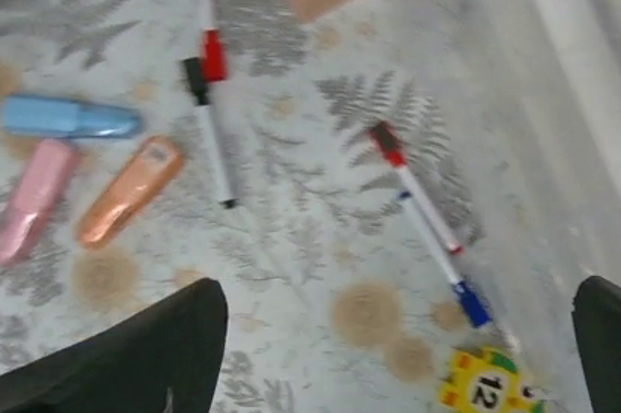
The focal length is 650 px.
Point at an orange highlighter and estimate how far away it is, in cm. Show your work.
Position in the image: (154, 165)
Edge pixels: (81, 242), (173, 144)
Size in the image = √((173 - 81)² + (242 - 144)²) = 134 px
True size ≈ 8.5 cm
Depth = focal length × true size / size in the image = 650 × 8.5 / 134 = 41.2 cm
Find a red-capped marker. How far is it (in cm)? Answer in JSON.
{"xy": [211, 45], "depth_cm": 43.9}
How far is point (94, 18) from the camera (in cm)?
44.3
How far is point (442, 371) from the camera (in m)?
0.44
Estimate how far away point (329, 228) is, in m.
0.44
